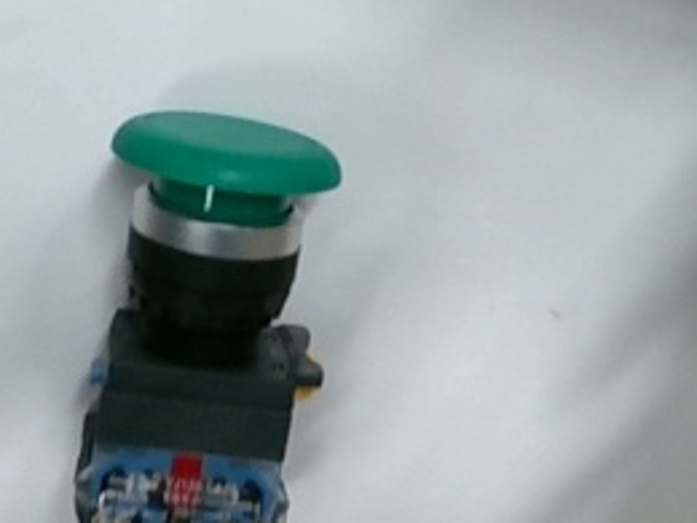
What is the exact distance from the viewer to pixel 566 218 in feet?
0.719

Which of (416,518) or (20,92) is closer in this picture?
(20,92)

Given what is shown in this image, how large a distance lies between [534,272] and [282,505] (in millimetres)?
71

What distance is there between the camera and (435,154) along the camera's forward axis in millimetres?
211

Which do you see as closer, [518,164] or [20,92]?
[20,92]

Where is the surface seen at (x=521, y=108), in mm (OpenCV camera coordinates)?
(34, -30, 211)

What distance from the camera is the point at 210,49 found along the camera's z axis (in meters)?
0.197

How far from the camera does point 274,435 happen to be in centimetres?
19.6

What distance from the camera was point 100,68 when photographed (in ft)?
0.636

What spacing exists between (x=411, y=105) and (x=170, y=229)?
0.182 feet

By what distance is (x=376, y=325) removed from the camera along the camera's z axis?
0.723 feet

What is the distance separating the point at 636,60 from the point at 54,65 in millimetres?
113

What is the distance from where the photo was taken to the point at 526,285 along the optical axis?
0.223 metres

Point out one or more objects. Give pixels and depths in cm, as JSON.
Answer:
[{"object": "button", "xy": [199, 368], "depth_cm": 19.1}, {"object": "drawer", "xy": [596, 154], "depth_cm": 21.6}]

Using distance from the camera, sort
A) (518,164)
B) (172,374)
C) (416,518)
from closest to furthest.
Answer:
(172,374), (518,164), (416,518)

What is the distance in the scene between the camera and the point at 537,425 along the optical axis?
0.233m

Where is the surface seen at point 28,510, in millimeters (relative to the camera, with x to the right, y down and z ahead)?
(-69, 54, 218)

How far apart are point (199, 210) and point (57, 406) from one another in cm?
6.0
